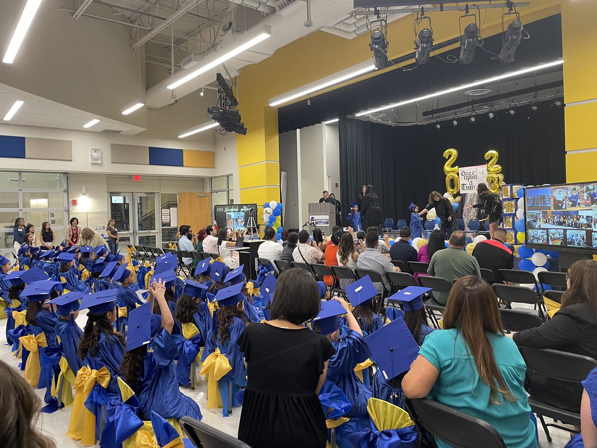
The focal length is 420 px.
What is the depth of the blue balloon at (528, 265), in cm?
639.5
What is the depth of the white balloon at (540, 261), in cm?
624.2
